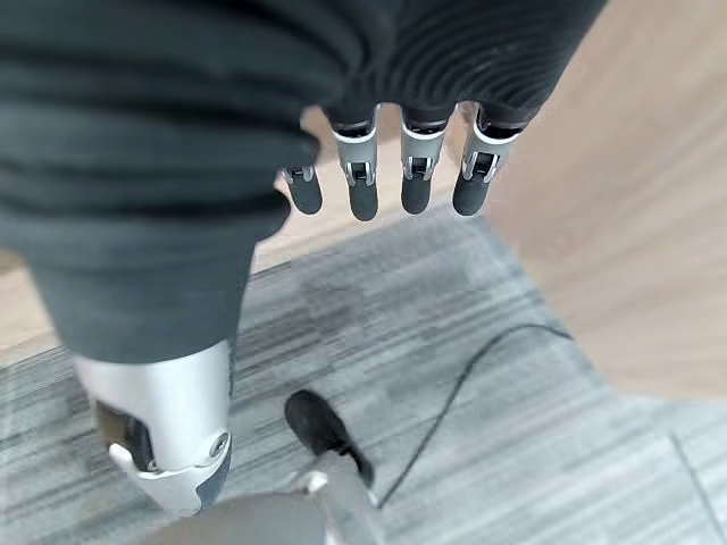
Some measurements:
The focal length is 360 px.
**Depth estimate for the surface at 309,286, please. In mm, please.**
616 mm

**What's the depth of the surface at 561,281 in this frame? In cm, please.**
53.2 cm

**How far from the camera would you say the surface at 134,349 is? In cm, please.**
7.4 cm

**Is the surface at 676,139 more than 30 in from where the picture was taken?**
No

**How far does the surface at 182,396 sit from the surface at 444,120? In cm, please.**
12.3 cm

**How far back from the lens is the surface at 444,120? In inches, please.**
5.1 in

